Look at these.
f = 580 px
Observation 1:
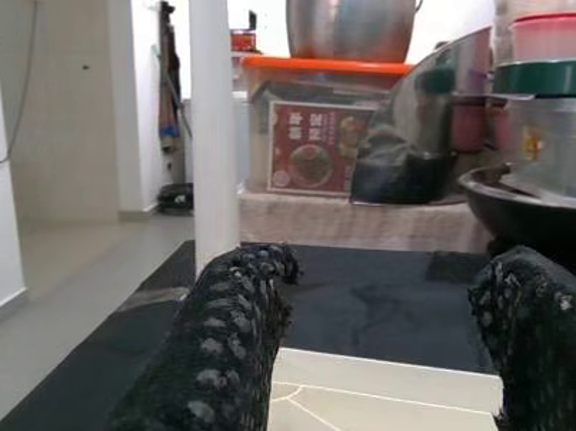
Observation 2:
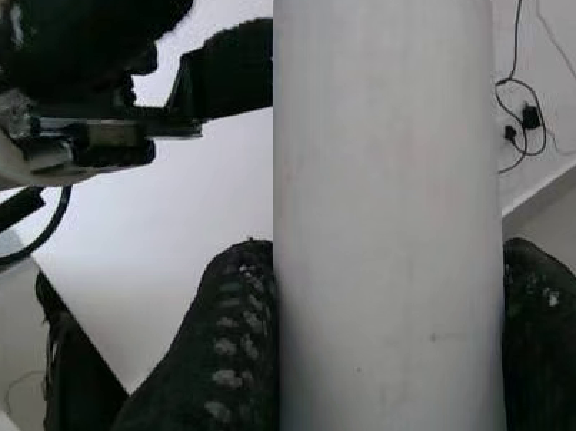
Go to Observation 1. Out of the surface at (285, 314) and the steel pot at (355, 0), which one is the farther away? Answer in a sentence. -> My answer is the steel pot at (355, 0).
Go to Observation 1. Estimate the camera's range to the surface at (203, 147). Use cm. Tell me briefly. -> About 38.6 cm.
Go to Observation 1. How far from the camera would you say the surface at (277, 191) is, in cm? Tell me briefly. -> Approximately 120.1 cm.
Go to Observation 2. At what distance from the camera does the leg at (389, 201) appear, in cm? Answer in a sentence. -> That's 7.5 cm.
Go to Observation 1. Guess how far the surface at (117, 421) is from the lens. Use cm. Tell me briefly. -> Close to 6.5 cm.
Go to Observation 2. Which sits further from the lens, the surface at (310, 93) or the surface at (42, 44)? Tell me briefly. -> Farther: the surface at (42, 44)
